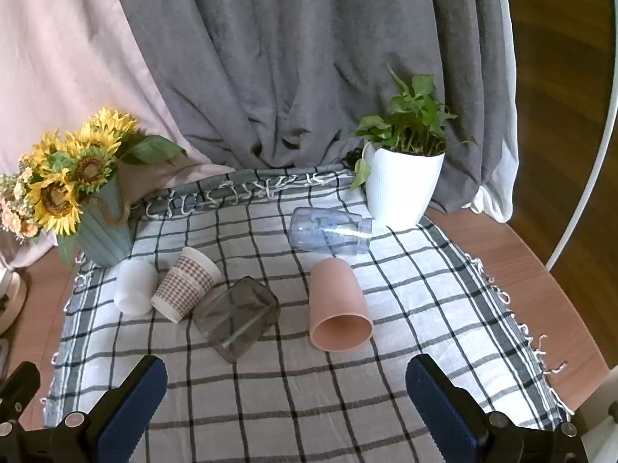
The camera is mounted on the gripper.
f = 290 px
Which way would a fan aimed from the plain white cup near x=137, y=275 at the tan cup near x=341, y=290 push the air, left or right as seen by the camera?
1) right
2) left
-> 1)
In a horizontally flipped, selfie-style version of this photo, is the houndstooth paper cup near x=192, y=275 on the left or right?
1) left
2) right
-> 2)
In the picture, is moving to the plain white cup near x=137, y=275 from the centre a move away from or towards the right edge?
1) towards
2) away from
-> 2)
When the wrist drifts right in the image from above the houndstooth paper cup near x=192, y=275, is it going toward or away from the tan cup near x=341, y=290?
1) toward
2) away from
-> 1)
